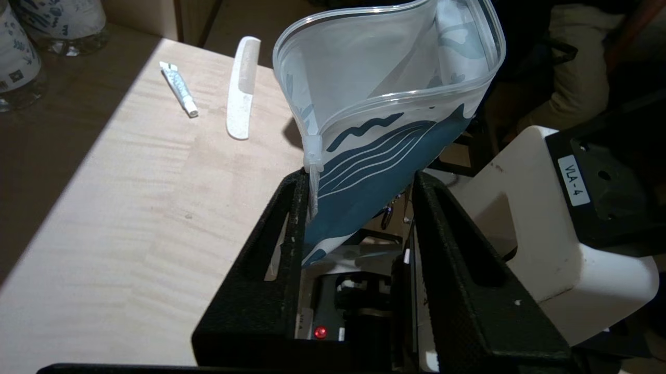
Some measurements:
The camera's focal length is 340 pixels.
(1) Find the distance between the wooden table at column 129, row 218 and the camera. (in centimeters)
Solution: 27.4 cm
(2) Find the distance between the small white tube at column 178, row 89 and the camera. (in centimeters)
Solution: 34.5 cm
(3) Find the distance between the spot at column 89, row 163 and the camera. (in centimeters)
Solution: 28.8 cm
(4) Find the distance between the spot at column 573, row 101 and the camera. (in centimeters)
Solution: 123.0 cm
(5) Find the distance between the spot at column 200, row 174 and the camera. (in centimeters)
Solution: 31.2 cm
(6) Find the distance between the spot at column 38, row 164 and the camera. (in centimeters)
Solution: 27.6 cm
